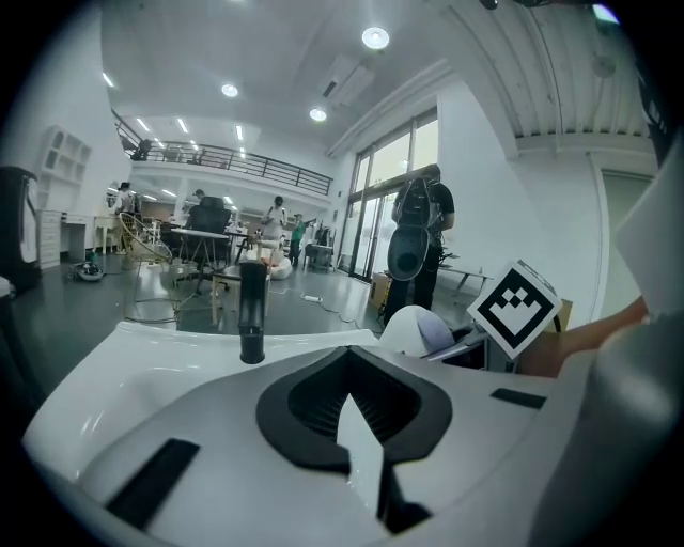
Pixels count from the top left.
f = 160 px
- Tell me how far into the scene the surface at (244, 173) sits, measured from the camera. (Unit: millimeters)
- 4052 mm
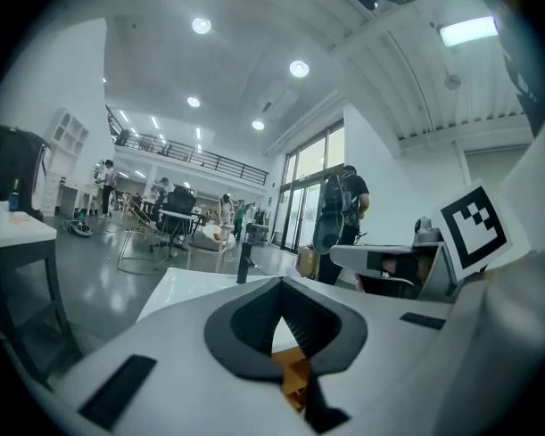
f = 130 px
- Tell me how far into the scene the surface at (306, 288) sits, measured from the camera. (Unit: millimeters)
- 85 mm
